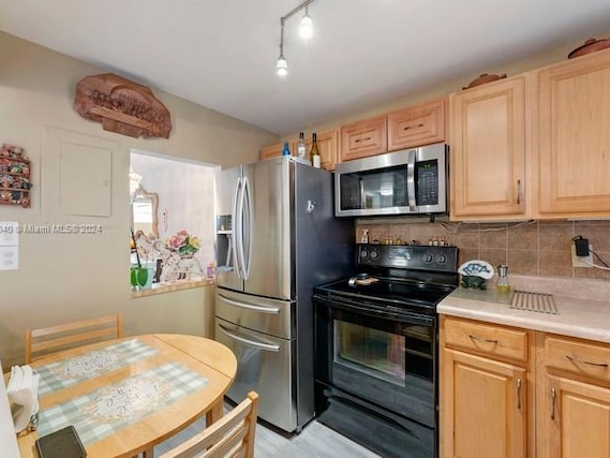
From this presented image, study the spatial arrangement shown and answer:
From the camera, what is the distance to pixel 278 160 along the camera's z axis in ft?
6.50

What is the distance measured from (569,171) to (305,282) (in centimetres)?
158

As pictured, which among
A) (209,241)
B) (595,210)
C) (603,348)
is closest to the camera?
(603,348)

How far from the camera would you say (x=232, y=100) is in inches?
94.7

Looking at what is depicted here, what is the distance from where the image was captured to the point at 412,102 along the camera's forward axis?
2313 millimetres

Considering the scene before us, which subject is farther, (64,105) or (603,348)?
(64,105)

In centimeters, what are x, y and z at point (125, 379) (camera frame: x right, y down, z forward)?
(-73, 61, 120)

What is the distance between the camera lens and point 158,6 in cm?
141

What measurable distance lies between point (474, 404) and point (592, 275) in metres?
1.01

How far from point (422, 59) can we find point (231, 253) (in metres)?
1.90

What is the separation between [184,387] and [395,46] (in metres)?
2.04

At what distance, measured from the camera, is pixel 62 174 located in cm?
177

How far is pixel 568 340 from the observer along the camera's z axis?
1.25 metres

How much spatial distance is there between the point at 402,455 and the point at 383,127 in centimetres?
208

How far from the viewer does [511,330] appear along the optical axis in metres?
1.38

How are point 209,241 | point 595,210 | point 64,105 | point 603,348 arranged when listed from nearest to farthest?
point 603,348, point 595,210, point 64,105, point 209,241

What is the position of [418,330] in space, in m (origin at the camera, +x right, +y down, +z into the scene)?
(0.63, 0.56, 1.62)

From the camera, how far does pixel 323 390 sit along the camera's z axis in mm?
2045

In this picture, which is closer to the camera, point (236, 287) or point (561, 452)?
point (561, 452)

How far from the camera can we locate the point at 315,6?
1411 millimetres

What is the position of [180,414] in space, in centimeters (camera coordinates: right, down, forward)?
(-42, 62, 98)

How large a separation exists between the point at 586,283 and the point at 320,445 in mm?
1849

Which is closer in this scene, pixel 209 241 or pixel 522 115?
pixel 522 115
